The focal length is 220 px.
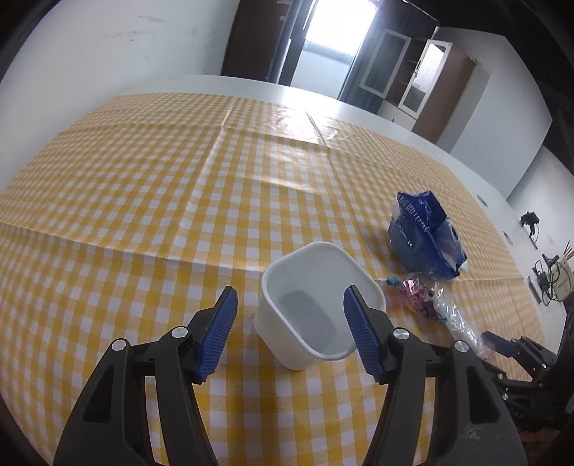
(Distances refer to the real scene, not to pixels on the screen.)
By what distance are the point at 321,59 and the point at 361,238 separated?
337.9 cm

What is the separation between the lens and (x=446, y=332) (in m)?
0.18

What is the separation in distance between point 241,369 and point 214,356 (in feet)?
0.19

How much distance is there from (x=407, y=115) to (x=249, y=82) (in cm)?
209.4

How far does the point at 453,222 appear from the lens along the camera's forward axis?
1.176 feet

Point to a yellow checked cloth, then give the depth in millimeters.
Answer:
(143, 179), 208 millimeters

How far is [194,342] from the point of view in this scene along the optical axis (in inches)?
2.84

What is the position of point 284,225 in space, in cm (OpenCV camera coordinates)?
(-0.4, -1.2, 21.9)

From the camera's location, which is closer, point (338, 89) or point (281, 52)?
point (281, 52)

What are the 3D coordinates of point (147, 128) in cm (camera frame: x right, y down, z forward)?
(-24.4, -18.7, 28.6)

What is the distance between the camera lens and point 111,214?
0.544ft

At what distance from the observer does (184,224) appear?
185 millimetres

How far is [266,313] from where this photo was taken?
0.368 feet

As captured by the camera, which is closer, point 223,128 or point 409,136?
point 223,128

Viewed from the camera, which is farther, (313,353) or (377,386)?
(377,386)

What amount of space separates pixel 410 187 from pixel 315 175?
0.22 metres

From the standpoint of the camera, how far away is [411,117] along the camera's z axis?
186.0cm

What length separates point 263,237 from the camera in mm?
202
